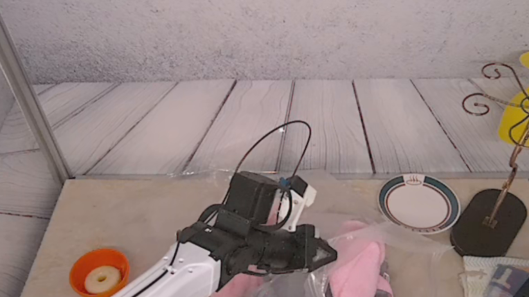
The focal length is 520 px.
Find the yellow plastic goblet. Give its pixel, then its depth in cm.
(523, 120), 89.2 cm
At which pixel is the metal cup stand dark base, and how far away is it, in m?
(498, 216), 1.111 m
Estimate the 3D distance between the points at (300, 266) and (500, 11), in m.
0.628
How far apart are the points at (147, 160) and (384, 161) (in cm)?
56.4
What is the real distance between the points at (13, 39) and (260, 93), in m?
0.487
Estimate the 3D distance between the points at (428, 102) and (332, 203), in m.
0.302
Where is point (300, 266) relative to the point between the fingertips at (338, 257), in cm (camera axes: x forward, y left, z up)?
-8.6, 6.4, -0.5
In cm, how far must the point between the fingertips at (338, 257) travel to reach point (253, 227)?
20.0
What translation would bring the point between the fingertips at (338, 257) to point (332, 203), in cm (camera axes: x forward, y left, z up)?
34.0, -2.0, 9.3
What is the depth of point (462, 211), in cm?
114.6
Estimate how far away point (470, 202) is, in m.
1.161
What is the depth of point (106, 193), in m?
1.226
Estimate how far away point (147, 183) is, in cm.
122.9
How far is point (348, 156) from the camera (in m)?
1.230
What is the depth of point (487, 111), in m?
0.892
